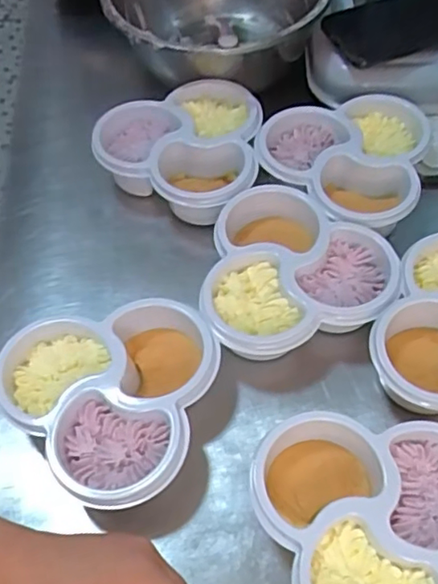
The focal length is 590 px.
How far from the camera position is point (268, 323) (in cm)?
41.3

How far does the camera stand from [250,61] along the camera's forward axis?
52.5 cm

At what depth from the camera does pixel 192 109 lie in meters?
0.540

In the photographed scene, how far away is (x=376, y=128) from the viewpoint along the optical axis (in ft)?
1.701

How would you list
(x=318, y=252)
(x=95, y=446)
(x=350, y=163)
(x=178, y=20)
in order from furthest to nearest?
(x=178, y=20) > (x=350, y=163) > (x=318, y=252) > (x=95, y=446)

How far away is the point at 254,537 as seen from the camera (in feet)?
1.168

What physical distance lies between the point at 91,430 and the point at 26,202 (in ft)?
0.781

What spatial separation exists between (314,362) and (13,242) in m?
0.267

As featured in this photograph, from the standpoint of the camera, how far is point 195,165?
0.508 metres

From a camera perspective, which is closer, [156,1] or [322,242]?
[322,242]

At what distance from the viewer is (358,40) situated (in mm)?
534

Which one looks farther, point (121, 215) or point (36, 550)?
point (121, 215)

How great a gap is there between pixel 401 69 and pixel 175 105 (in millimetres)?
198

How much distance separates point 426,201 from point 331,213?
11.2cm

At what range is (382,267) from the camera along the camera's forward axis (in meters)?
0.433

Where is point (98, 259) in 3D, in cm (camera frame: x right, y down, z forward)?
(-9.7, -2.5, 48.5)

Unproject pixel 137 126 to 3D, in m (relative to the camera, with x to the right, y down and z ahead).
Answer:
(-0.069, -0.141, 0.529)

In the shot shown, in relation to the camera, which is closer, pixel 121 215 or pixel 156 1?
pixel 121 215

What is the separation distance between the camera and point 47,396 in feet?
1.283

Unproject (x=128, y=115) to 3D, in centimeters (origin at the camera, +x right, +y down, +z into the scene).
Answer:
(-7.7, -14.9, 52.6)

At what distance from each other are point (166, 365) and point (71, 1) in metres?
0.462

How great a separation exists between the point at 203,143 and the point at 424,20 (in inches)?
9.05

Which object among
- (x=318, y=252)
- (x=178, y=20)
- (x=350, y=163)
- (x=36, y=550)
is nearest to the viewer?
(x=36, y=550)
